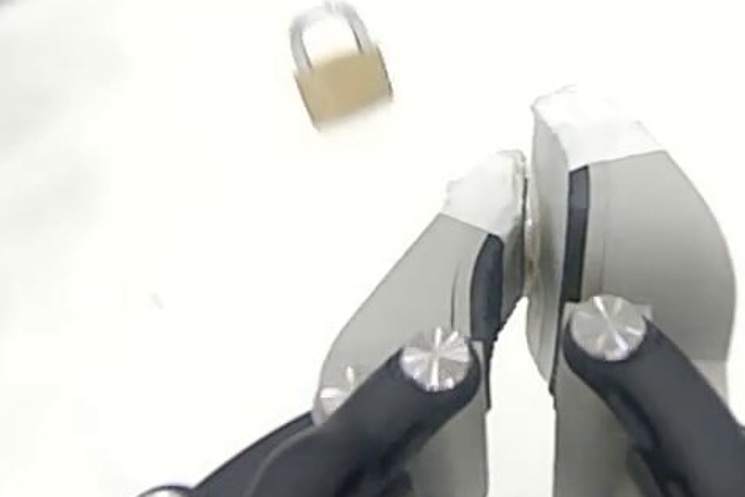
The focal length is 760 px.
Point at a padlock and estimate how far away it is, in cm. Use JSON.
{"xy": [340, 87], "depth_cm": 37.3}
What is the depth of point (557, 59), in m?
0.390
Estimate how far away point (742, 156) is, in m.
0.325
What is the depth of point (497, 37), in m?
0.410
